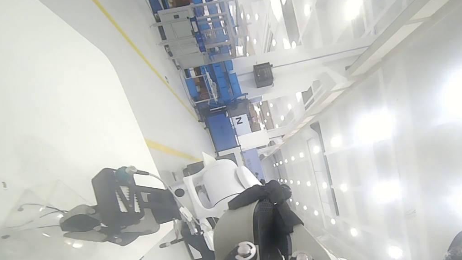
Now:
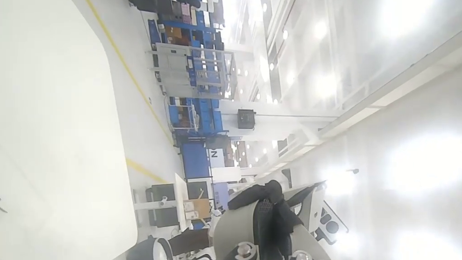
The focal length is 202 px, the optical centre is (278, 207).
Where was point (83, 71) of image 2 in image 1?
[94, 88]
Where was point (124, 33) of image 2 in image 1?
[126, 12]
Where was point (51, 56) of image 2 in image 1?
[65, 88]
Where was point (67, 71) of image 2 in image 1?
[81, 95]
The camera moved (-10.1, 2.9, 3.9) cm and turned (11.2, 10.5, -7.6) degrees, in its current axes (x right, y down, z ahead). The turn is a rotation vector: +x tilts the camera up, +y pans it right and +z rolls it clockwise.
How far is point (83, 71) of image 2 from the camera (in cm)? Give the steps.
Match in image 1: (94, 88)
Lens distortion: small
With the camera's turn undone = (94, 88) rotated by (-11.2, -10.5, 7.6) degrees = (58, 93)
Shift in x = 58 - 83 = -25 px
Pixels from centre = 58 - 278 = -220 px
Depth = (focal length · move right - pixels from centre · move ahead) / shift = (202 · (-10.1) - (-220) · 3.9) / (-25) = (-2040.2 - (-858)) / (-25) = -1182.2 / (-25) = 47.3 cm
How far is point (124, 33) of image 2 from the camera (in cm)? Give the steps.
Match in image 1: (126, 12)
Lens distortion: small
With the camera's turn undone = (126, 12) rotated by (-11.2, -10.5, 7.6) degrees = (119, 37)
Shift in x = 119 - 124 = -5 px, too small to triangulate
Depth ≈ 270.7 cm
